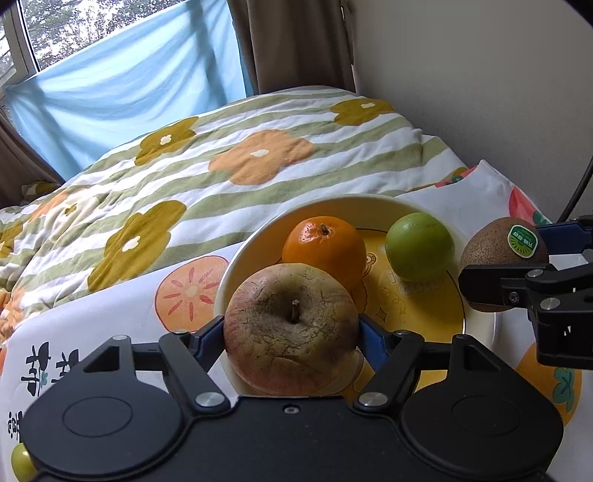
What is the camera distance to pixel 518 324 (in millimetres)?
165

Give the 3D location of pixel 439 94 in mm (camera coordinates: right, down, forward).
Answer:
(495, -547, 708)

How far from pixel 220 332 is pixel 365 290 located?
0.402 ft

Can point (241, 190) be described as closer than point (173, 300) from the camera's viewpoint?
No

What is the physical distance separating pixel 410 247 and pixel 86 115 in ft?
5.18

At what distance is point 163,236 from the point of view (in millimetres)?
555

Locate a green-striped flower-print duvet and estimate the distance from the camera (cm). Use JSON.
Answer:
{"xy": [222, 148], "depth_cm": 78.0}

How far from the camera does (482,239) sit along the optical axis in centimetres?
11.9

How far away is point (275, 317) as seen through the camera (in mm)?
122

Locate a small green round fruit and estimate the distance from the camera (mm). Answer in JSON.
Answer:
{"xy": [420, 247], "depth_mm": 174}

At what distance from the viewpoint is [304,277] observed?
5.22 inches

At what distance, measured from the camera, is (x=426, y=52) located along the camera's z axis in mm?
647

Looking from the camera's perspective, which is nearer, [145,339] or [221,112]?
[145,339]

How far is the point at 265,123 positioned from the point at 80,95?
3.443 feet

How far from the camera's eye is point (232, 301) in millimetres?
131

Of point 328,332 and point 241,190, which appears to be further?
point 241,190

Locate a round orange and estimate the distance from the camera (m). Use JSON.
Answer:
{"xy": [324, 248], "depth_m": 0.180}

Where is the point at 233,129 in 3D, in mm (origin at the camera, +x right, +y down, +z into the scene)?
(-195, -430, 843)

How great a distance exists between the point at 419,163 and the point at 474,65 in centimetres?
39.2

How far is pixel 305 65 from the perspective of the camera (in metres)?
1.10
